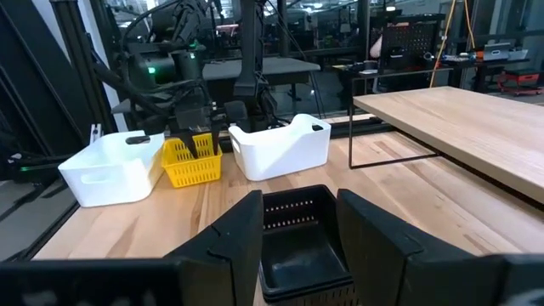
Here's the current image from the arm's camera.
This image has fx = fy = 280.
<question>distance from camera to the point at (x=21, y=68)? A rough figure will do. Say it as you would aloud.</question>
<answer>Two hundred twenty centimetres</answer>
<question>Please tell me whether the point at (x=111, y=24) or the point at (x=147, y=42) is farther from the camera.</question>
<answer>The point at (x=111, y=24)</answer>
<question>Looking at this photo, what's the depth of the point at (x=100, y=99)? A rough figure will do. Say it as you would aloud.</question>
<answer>Sixty-two centimetres</answer>
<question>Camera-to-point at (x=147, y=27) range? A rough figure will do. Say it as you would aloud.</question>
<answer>Forty-six centimetres</answer>
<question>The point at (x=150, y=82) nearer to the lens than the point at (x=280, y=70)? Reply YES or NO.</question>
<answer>YES</answer>
